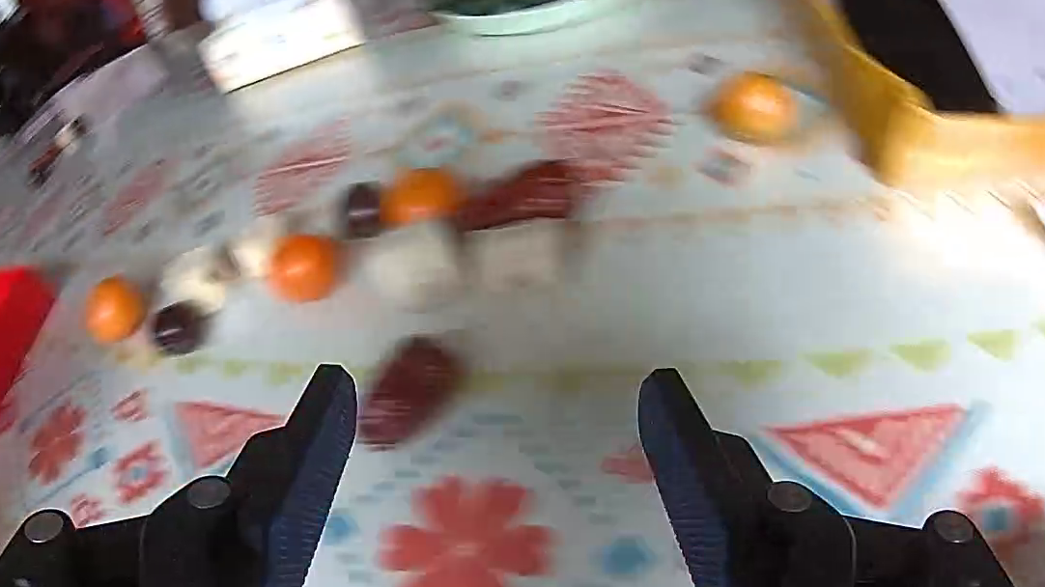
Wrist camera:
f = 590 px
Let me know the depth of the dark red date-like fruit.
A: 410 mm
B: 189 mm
B
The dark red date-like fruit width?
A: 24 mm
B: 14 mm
A
